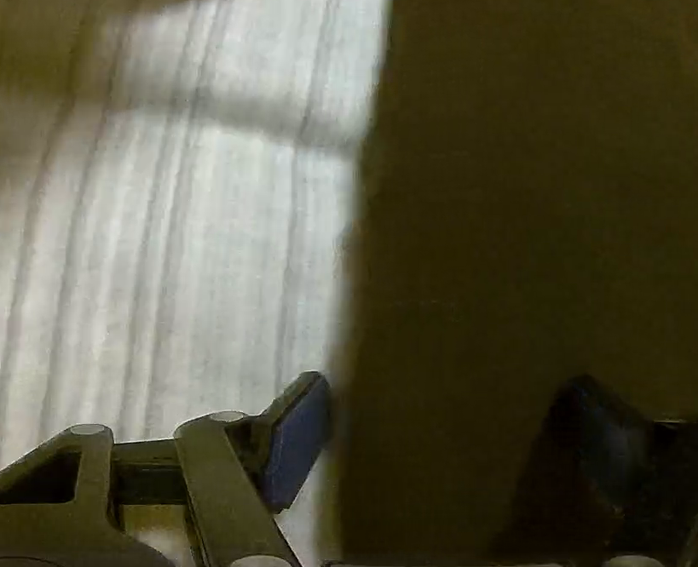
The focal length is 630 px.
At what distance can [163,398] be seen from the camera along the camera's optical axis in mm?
151

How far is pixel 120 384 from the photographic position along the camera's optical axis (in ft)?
0.490

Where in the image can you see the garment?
[619,157]

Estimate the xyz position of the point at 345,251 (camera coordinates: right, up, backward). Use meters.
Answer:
(-0.001, 0.008, -0.171)

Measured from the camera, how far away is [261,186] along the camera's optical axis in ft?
0.562

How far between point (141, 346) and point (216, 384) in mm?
21

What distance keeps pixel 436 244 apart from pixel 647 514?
0.104 m

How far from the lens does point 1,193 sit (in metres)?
0.152

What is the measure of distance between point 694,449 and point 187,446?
2.82 inches

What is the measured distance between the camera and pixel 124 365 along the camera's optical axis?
0.151 metres

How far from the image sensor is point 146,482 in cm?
8.2

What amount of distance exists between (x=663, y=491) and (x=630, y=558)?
0.016 meters

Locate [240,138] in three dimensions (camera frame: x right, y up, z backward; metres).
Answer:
(-0.031, 0.040, -0.173)

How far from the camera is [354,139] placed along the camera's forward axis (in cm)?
18.1

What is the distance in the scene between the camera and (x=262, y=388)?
15.8 cm
